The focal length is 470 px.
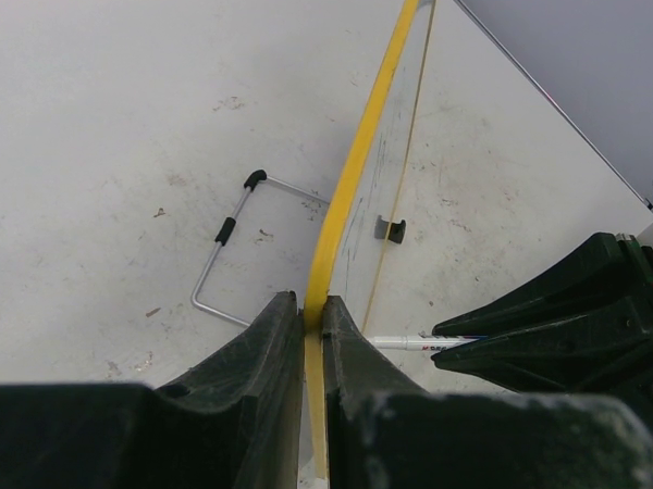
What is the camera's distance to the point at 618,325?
0.787ft

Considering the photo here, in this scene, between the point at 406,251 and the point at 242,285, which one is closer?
the point at 242,285

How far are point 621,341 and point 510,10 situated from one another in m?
0.77

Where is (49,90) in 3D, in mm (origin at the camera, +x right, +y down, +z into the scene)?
(-255, -141, 431)

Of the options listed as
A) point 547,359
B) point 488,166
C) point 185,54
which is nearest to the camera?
point 547,359

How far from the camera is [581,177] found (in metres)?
0.71

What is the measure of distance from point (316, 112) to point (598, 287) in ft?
1.23

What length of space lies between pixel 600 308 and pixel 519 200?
0.39 meters

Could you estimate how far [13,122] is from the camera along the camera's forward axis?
0.40 metres

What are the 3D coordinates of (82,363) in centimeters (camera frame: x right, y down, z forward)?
(-17.9, 8.8, 34.2)

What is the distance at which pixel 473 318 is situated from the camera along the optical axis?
30.0 cm

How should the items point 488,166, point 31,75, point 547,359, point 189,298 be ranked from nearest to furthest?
point 547,359, point 189,298, point 31,75, point 488,166

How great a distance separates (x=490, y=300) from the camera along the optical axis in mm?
528

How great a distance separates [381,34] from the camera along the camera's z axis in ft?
2.21

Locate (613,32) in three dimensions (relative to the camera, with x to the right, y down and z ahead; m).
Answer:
(0.452, -0.335, 0.737)

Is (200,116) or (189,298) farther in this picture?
(200,116)

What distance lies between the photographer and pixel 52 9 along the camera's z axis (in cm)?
47.4

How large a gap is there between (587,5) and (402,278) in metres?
0.59

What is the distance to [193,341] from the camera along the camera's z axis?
0.38 metres

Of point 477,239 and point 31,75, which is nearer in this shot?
point 31,75

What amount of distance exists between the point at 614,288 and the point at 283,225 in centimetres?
29.0

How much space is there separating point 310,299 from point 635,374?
0.22 m

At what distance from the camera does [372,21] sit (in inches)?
26.81
